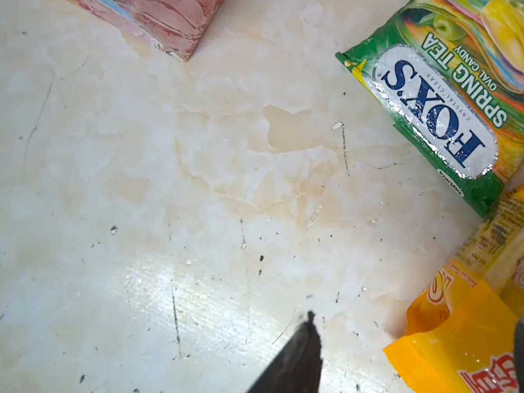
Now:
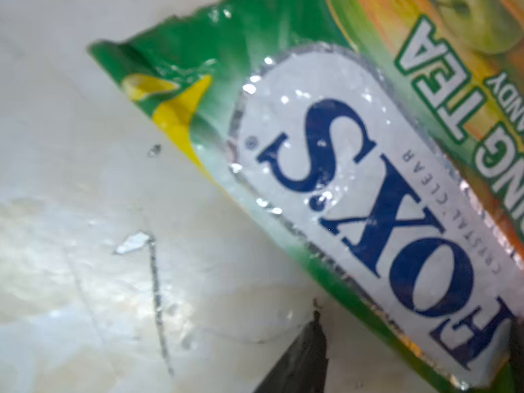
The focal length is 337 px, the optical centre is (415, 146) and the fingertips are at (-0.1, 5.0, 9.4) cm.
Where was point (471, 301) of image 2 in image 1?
[458, 131]
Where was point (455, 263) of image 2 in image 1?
[450, 115]
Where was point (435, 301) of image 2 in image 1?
[444, 132]
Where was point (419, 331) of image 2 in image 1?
[439, 145]
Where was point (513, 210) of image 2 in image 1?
[471, 95]
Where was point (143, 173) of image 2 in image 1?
[340, 101]
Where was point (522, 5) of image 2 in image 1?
[465, 24]
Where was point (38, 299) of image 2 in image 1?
[310, 143]
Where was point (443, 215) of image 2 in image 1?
[443, 96]
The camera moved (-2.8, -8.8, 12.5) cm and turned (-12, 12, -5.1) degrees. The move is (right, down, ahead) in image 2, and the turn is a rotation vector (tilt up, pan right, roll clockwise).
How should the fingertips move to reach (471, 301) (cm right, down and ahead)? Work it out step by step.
Same point in image 1: (458, 131)
Lens distortion: small
With the camera's turn undone = (458, 131) rotated by (12, -12, 5.1) degrees = (392, 59)
Shift in y = 59 − 301 = -242 px
Pixels from centre = 59 − 146 = -87 px
Depth = (focal length × move down − pixels from centre × move ahead) / shift = (337 × (-8.8) − (-87) × 12.5) / (-242) = (-2965.6 − (-1087.5)) / (-242) = -1878.1 / (-242) = 7.8 cm
Right of the camera ≈ 1.3 cm
Down from the camera ≈ 3.4 cm
From the fingertips = (right, down, depth) − fingertips = (1.3, 3.4, 7.8) − (-0.1, 5.0, 9.4) = (1.4, -1.6, -1.6) cm
Is that point where the fingertips would close? no
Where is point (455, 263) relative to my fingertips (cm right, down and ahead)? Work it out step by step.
Same point in image 1: (450, 115)
Lens distortion: small
With the camera's turn undone = (450, 115) rotated by (12, -12, 5.1) degrees = (385, 41)
Shift in y = 41 − 263 = -222 px
Pixels from centre = 41 − 146 = -105 px
Depth = (focal length × move down − pixels from centre × move ahead) / shift = (337 × (-8.8) − (-105) × 12.5) / (-222) = (-2965.6 − (-1312.5)) / (-222) = -1653.1 / (-222) = 7.4 cm
Right of the camera ≈ 0.9 cm
Down from the camera ≈ 2.4 cm
From the fingertips = (right, down, depth) − fingertips = (0.9, 2.4, 7.4) − (-0.1, 5.0, 9.4) = (1.0, -2.6, -2.0) cm
Is that point where the fingertips would close? no
